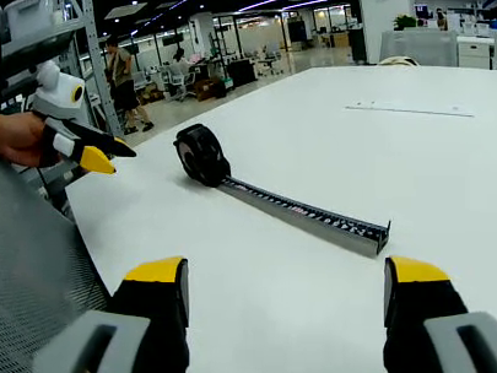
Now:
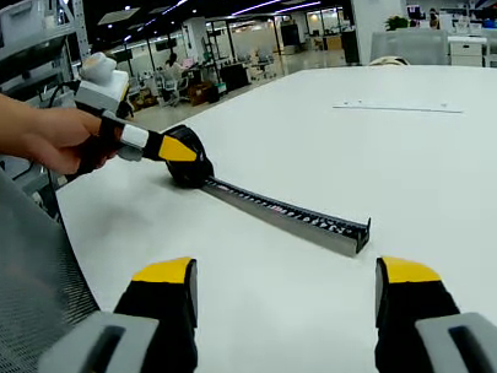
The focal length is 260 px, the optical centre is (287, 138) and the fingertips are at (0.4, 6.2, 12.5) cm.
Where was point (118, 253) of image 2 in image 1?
[133, 253]
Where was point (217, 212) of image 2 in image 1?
[236, 212]
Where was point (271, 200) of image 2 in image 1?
[292, 201]
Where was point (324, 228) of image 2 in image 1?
[345, 230]
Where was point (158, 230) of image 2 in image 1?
[175, 229]
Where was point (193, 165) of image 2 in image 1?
[210, 164]
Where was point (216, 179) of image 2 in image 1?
[234, 179]
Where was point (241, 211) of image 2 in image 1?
[260, 211]
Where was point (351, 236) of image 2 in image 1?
[372, 238]
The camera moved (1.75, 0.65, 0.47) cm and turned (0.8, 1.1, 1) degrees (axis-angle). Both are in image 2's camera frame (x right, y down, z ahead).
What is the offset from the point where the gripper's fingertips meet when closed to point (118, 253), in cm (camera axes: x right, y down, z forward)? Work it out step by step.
Match in image 1: (133, 253)
Lens distortion: too large to triangulate
Depth ≈ 23.8 cm
Right of the camera ≈ -20.0 cm
Down from the camera ≈ 13.6 cm
Offset = (right, down, depth) - fingertips = (-20.0, 13.6, 23.8) - (0.4, 6.2, 12.5) = (-20.4, 7.4, 11.3) cm
Would closing now pinch that exact spot? no
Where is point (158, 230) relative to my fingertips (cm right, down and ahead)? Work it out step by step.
Match in image 1: (175, 229)
Lens distortion: too large to triangulate
Depth ≈ 27.6 cm
Right of the camera ≈ -15.7 cm
Down from the camera ≈ 11.2 cm
Offset = (right, down, depth) - fingertips = (-15.7, 11.2, 27.6) - (0.4, 6.2, 12.5) = (-16.1, 5.0, 15.1) cm
Would closing now pinch that exact spot? no
